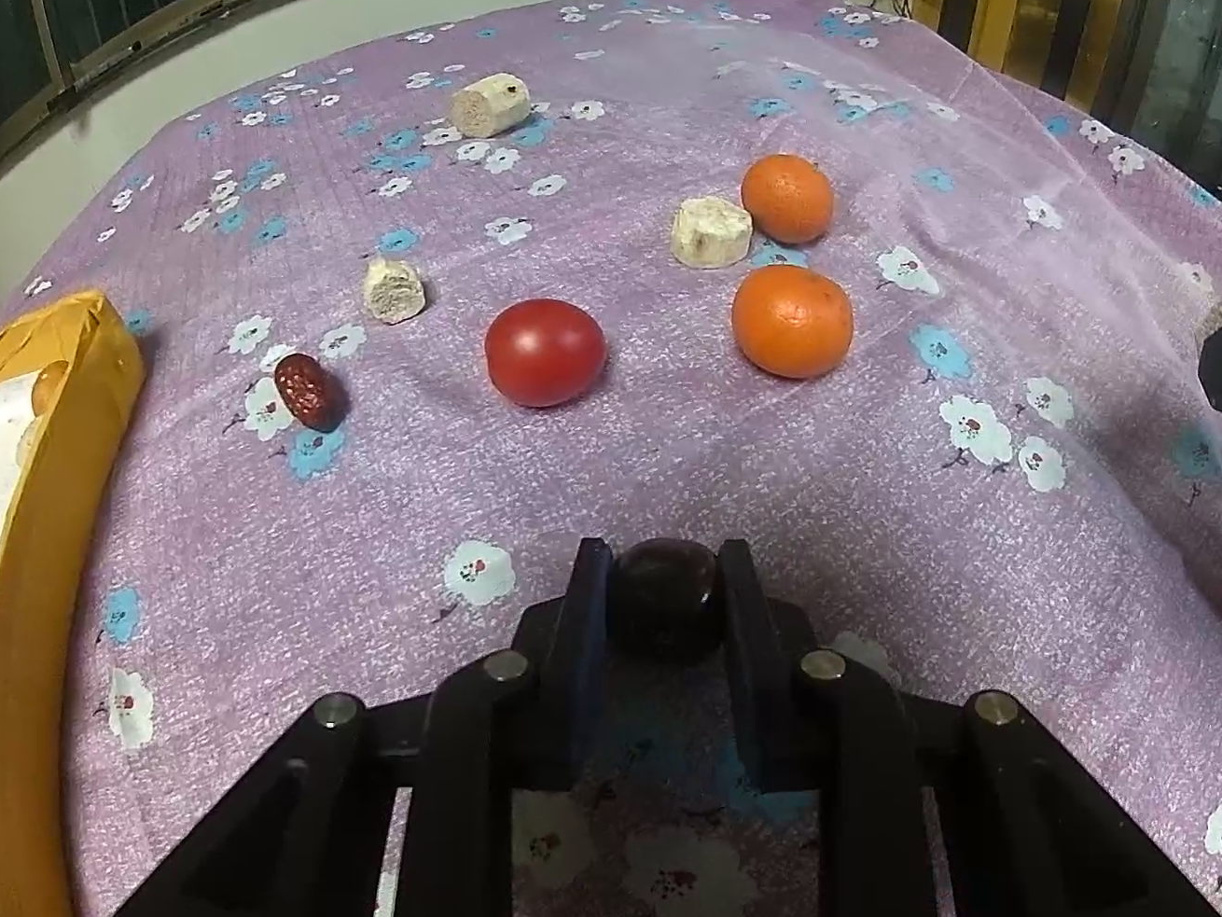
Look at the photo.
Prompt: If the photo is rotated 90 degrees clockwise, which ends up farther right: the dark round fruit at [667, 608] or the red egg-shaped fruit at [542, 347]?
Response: the red egg-shaped fruit

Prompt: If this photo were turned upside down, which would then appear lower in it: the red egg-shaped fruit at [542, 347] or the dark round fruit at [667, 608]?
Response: the red egg-shaped fruit

